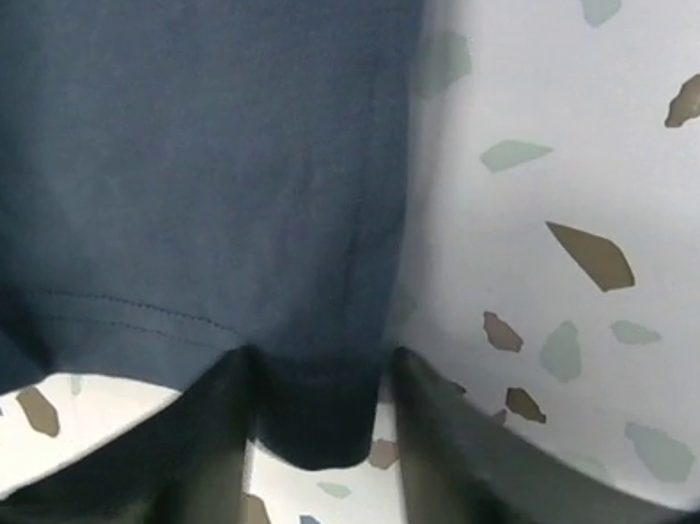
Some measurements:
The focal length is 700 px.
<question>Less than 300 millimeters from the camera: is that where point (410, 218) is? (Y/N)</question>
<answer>Y</answer>
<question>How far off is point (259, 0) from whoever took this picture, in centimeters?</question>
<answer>12.0 centimeters</answer>
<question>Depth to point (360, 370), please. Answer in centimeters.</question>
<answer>14.3 centimeters</answer>
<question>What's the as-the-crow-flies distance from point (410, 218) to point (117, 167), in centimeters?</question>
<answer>6.1 centimeters</answer>
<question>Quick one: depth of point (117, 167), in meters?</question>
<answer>0.143 meters</answer>
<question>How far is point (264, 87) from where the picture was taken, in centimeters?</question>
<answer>12.6 centimeters</answer>
